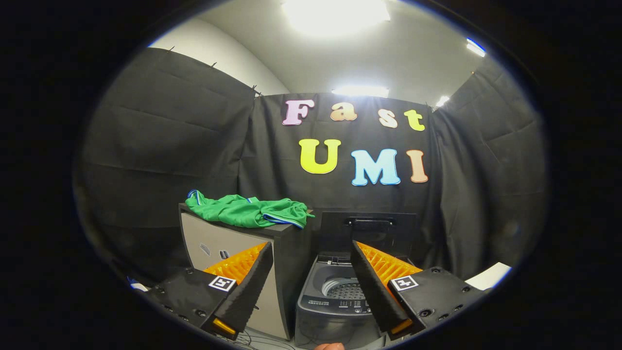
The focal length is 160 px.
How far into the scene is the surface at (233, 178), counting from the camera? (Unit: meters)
1.060 m.

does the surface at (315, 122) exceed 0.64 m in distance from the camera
Yes.

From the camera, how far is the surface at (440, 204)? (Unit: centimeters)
83.4 cm.

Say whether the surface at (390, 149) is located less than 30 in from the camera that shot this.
No.

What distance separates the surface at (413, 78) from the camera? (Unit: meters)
1.710 m.

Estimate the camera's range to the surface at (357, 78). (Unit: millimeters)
2117 mm.

